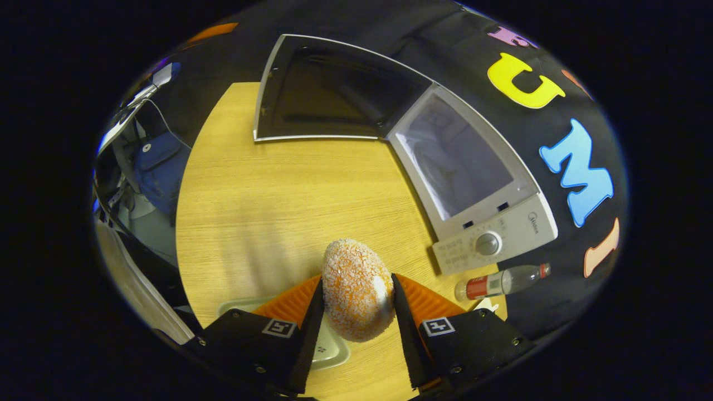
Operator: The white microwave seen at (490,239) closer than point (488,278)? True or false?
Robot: True
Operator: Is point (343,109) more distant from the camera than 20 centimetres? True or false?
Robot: True
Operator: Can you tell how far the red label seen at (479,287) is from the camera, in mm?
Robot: I'd estimate 257 millimetres.
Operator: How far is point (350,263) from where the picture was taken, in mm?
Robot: Point (350,263) sits about 125 millimetres away.
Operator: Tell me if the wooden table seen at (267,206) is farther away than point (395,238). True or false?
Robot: False
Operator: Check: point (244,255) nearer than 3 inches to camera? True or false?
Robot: False
